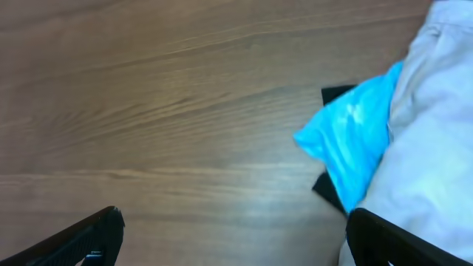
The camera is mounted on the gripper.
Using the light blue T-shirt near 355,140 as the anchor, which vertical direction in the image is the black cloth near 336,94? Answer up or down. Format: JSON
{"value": "up"}

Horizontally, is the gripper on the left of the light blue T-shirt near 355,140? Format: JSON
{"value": true}

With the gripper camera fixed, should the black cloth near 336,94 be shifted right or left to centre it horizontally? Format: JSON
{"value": "left"}

